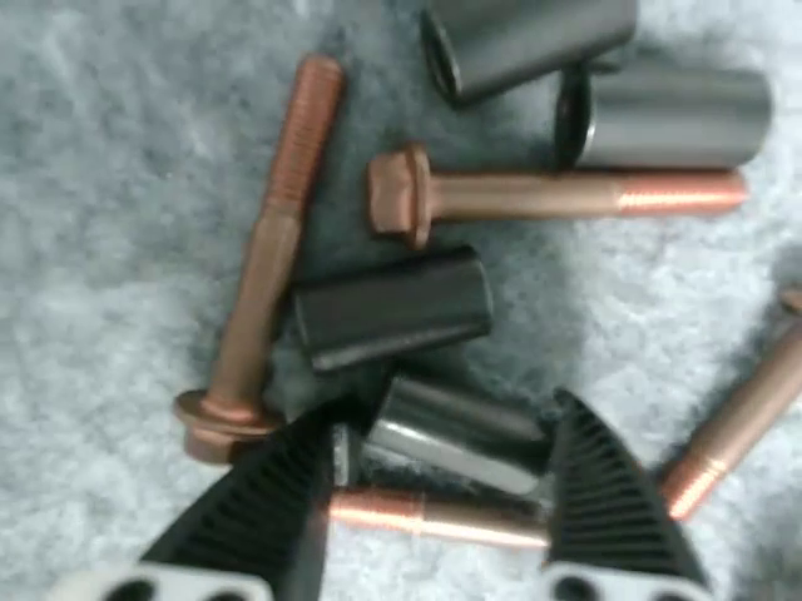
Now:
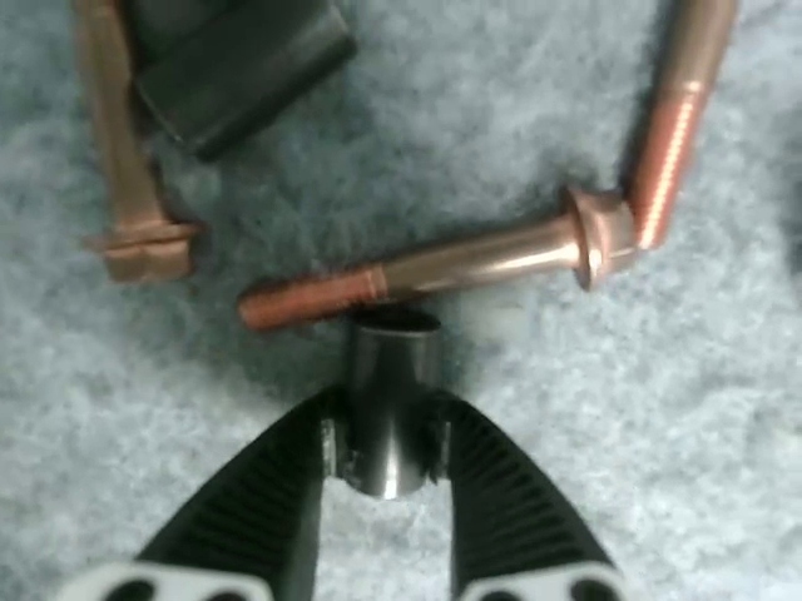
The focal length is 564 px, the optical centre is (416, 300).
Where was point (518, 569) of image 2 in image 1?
on the gripper
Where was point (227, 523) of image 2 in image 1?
on the gripper
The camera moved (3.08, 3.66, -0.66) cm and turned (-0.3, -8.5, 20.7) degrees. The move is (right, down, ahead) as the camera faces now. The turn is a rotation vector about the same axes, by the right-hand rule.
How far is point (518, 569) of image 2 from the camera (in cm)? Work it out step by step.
In image 1: it moves with the camera, so can't triangulate
Depth by eye ≈ 8.1 cm
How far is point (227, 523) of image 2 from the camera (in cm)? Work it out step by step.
In image 1: it moves with the camera, so can't triangulate
Depth by eye ≈ 8.6 cm
